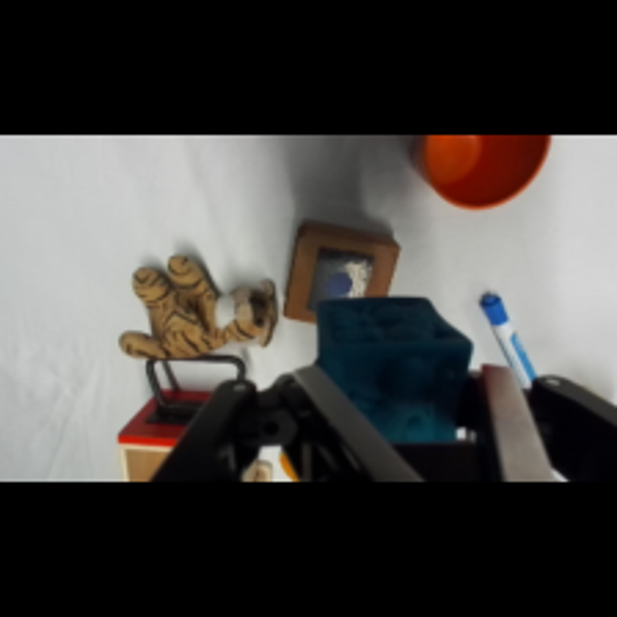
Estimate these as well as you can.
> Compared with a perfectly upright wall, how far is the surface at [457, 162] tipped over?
84°
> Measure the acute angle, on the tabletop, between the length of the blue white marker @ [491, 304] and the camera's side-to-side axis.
57°
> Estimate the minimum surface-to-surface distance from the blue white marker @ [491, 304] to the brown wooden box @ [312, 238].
10 cm
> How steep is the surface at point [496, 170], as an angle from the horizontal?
78°
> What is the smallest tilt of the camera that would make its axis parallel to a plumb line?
21°
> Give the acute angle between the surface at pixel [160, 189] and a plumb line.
90°
